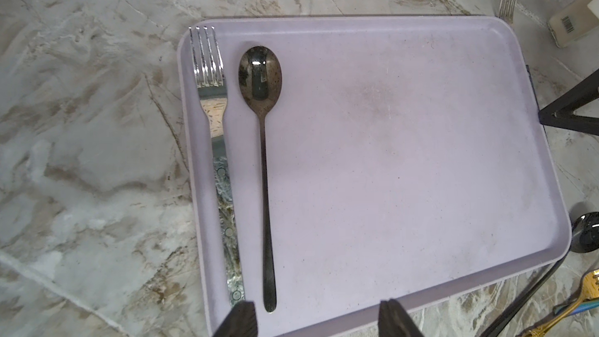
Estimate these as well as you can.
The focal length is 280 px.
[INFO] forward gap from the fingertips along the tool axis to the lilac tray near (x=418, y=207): 6.2 inches
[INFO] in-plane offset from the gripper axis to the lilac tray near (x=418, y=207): 3.7 inches to the right, then 3.2 inches down
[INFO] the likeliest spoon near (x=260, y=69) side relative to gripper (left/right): left
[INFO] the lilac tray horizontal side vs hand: right
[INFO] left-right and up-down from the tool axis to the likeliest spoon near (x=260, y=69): 2.1 inches to the left, then 1.5 inches up
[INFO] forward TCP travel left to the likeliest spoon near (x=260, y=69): 7.2 inches
